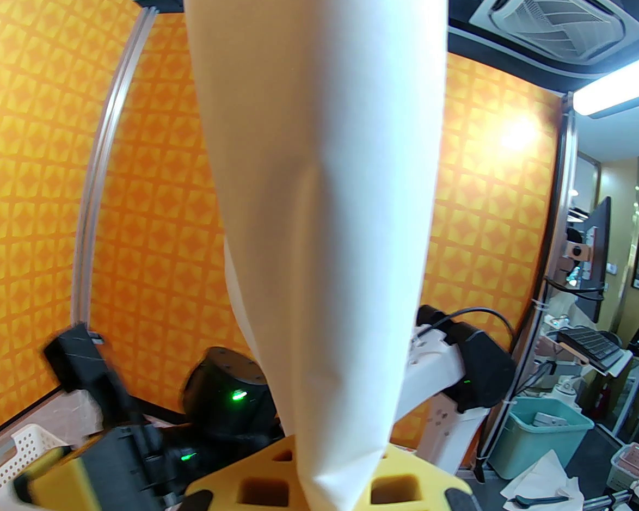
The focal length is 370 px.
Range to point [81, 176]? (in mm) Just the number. 666
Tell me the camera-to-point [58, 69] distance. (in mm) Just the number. 484
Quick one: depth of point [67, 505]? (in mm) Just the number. 110
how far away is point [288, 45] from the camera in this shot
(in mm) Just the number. 36
